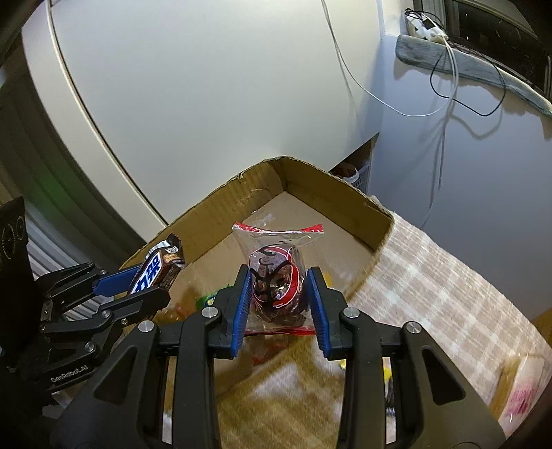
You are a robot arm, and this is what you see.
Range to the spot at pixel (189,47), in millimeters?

175 millimeters.

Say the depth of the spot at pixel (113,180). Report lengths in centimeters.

19.8 centimeters.

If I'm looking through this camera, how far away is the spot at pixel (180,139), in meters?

0.240 meters.

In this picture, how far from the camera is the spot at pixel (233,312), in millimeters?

79 millimeters.

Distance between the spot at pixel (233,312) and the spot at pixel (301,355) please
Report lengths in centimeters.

13.0 centimeters.

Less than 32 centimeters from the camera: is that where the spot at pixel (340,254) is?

Yes.

